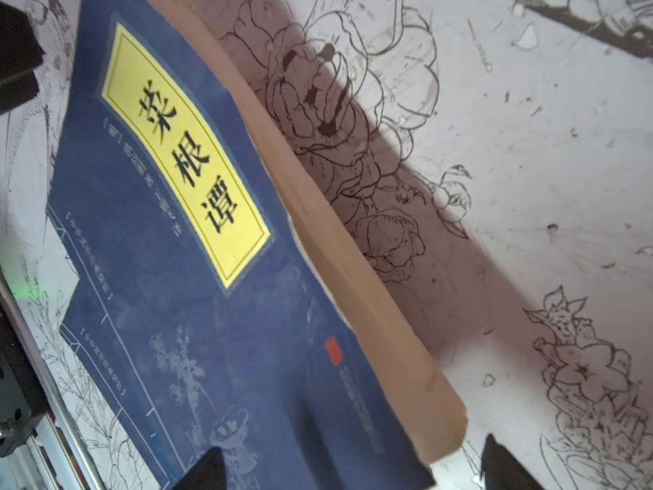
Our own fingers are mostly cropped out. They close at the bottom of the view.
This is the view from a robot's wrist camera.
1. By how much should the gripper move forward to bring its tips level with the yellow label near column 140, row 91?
84 mm
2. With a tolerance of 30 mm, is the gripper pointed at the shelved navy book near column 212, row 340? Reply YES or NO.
NO
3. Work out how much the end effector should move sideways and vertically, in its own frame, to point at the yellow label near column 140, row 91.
78 mm left, 85 mm up
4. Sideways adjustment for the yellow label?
78 mm left
